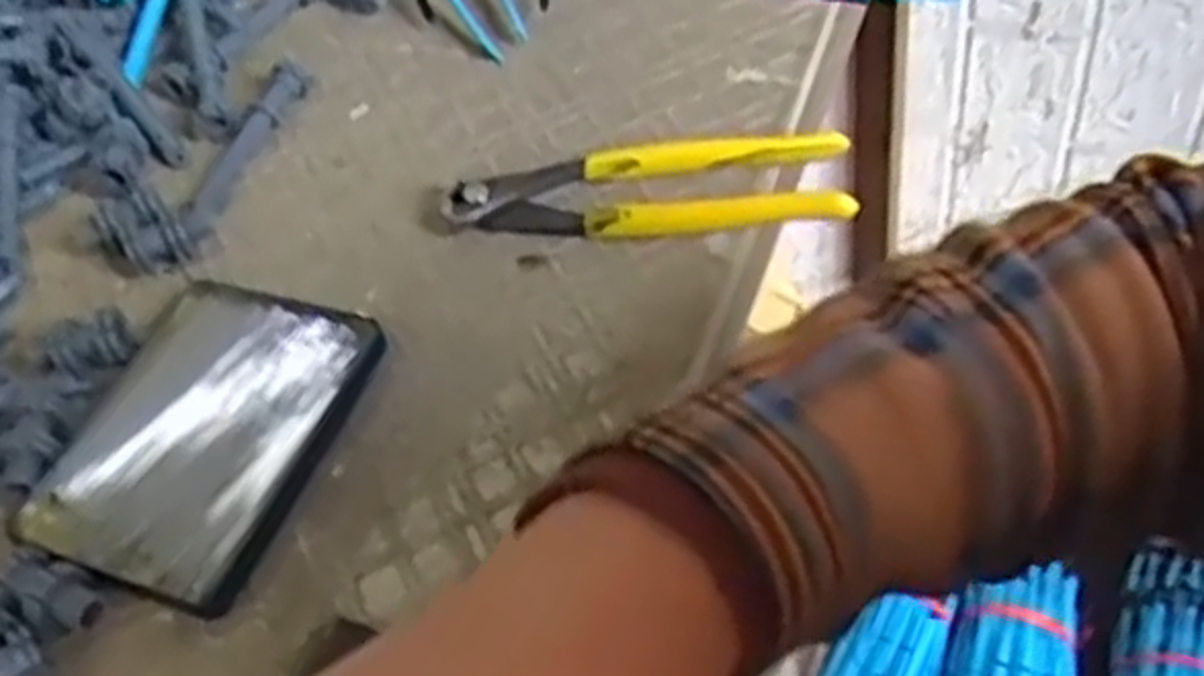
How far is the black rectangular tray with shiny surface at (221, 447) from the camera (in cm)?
46.0
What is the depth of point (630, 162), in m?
0.492
